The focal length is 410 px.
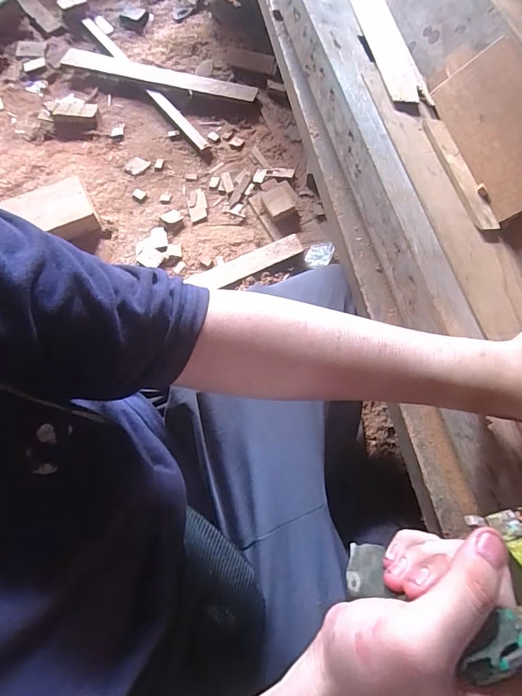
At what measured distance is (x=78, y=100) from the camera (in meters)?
0.969

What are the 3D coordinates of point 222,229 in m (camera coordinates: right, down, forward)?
(-0.079, -0.248, 0.833)

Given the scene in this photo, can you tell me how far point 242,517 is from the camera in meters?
0.451

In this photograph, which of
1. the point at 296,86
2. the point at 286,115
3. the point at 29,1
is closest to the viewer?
the point at 296,86

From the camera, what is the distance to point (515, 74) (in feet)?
1.357

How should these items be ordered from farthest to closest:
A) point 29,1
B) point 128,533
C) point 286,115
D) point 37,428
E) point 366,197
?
point 29,1 → point 286,115 → point 366,197 → point 128,533 → point 37,428

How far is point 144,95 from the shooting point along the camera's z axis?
960 millimetres

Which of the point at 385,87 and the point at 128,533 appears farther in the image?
the point at 385,87

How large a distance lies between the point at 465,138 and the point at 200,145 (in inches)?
23.95

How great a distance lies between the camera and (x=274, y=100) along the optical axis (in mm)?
901

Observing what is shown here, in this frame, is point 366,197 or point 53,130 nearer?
point 366,197

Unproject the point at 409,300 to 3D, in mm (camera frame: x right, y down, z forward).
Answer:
(153, -51, 414)

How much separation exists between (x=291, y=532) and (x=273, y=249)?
1.564ft

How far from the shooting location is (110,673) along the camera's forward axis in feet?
0.977

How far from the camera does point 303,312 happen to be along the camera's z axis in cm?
31.8

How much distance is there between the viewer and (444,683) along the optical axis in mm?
188

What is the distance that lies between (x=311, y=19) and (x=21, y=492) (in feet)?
1.940

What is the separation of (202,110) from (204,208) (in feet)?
0.898

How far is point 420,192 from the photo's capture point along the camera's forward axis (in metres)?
0.434

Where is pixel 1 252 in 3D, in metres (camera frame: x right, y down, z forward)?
(-0.147, -0.055, 0.238)

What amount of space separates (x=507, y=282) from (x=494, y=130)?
182mm

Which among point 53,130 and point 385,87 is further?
point 53,130

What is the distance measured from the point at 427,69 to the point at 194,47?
0.735 metres
